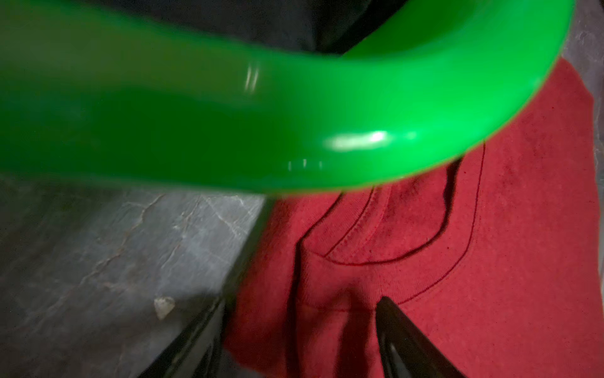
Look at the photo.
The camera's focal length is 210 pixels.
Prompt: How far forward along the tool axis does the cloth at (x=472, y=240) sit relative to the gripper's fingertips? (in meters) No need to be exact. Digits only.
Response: 0.04

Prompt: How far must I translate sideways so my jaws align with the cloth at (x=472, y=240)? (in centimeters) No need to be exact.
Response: right: 10

